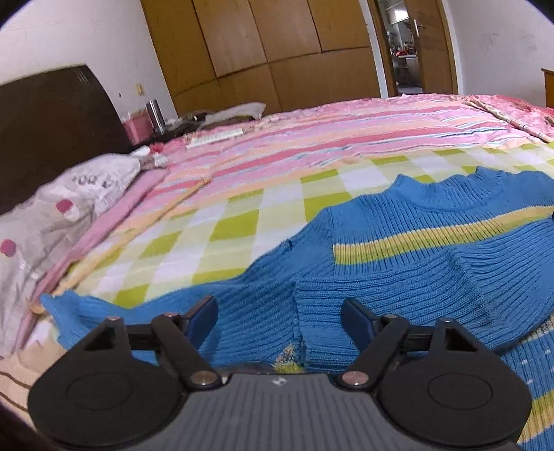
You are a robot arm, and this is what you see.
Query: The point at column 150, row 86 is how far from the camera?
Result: 150.3 centimeters, roughly.
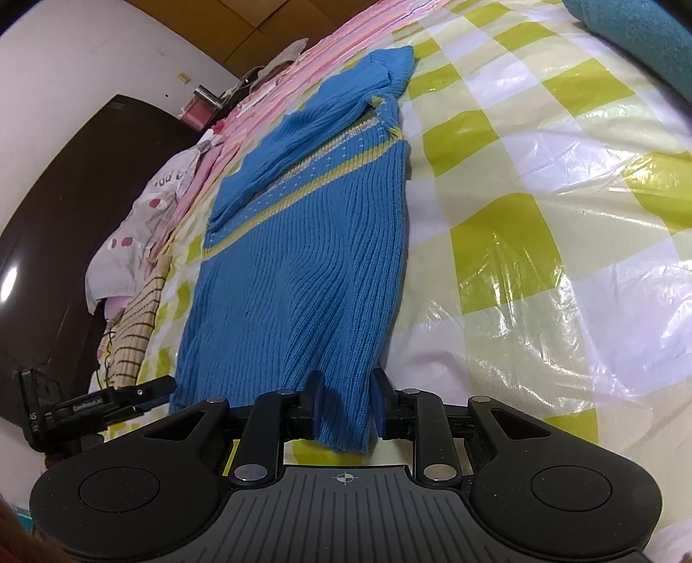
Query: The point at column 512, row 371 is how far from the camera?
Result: 12.3 centimeters, roughly.
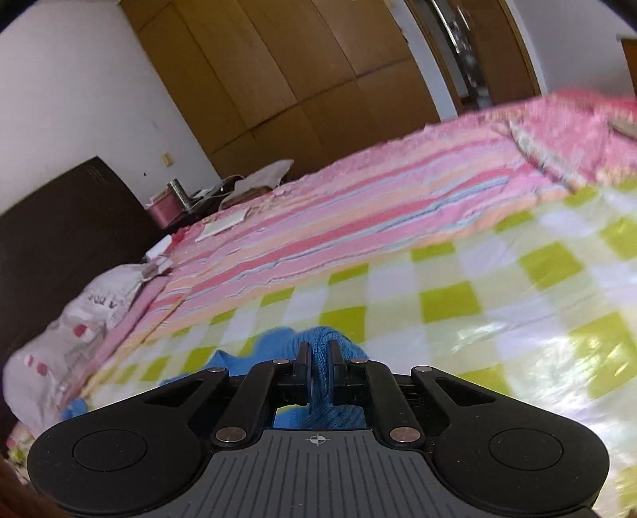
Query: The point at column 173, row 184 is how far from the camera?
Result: 135.1 centimeters, roughly.
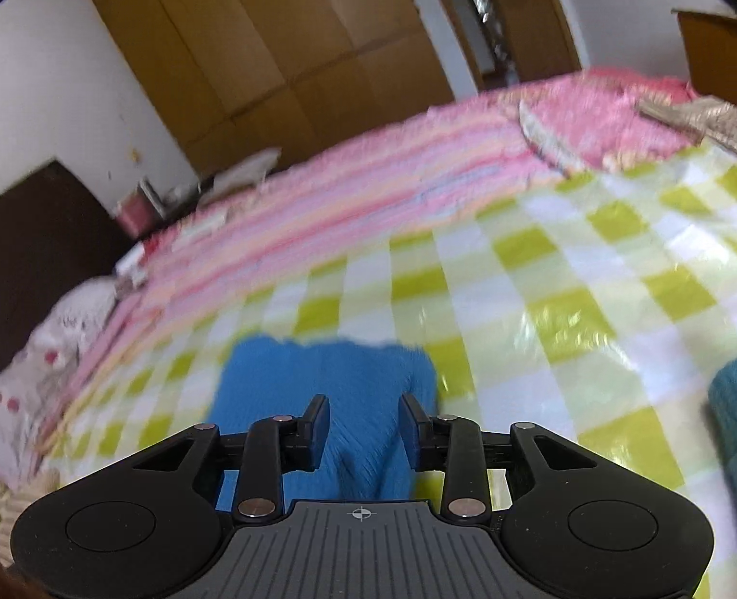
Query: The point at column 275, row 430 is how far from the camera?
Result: 8.4 centimeters, roughly.
